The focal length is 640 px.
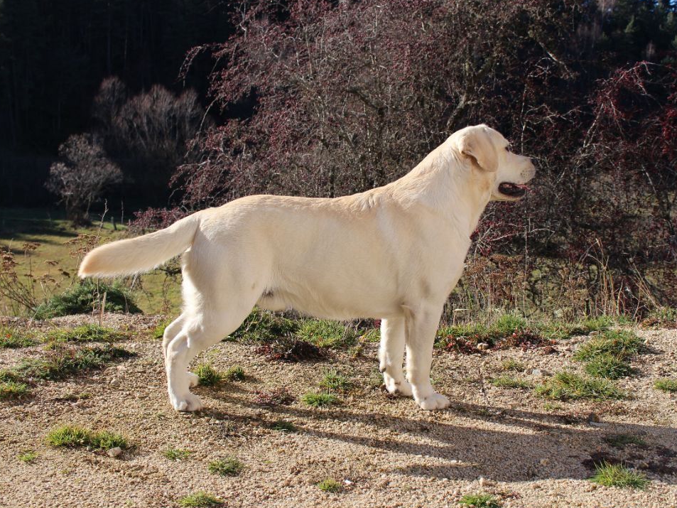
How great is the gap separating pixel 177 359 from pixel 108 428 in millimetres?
630

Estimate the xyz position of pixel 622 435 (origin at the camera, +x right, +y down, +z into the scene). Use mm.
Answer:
(1855, 1183, 4168)

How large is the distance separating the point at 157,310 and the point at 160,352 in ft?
22.2

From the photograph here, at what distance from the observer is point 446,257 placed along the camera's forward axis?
4500 mm

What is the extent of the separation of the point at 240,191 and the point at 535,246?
452cm

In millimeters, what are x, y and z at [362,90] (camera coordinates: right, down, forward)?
(362, -2446, 9606)

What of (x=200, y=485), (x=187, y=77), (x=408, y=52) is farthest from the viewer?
(x=187, y=77)

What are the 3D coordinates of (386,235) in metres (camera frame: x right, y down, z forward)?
(0.34, -0.13, 4.53)

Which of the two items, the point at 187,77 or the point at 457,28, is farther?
the point at 187,77

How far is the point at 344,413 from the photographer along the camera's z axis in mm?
4646

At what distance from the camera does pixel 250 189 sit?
9809mm

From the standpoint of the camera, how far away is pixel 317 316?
4.67 meters

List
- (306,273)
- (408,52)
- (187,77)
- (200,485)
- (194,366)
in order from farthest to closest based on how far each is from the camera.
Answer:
(187,77), (408,52), (194,366), (306,273), (200,485)

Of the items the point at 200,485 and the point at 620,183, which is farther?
the point at 620,183

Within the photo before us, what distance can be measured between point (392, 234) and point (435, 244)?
0.31 m

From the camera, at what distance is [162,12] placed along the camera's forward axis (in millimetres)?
51681

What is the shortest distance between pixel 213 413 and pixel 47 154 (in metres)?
50.2

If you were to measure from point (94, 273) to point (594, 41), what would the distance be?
38.2ft

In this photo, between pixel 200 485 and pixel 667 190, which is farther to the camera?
pixel 667 190

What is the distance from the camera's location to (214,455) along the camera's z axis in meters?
3.92

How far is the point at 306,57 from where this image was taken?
32.1 ft

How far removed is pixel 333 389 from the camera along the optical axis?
510 cm

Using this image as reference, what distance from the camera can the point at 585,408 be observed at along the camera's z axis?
4.73 meters
